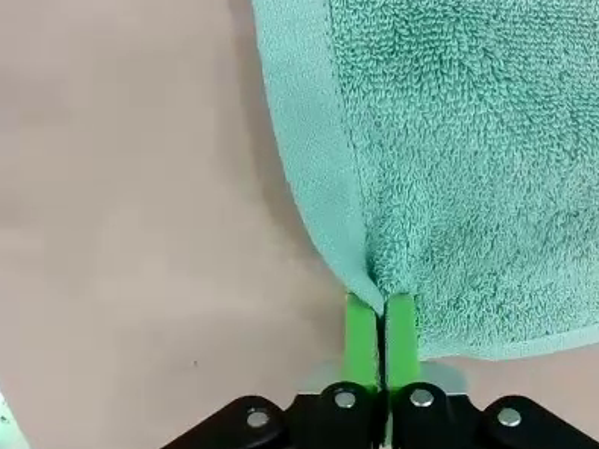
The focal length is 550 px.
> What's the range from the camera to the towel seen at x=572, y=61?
12.3cm.
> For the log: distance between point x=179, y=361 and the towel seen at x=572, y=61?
14.4cm.
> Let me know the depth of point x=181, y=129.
13.7cm.
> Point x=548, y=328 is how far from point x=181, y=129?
12.3cm.
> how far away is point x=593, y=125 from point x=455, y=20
4.7cm.
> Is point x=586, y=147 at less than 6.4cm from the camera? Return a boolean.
False
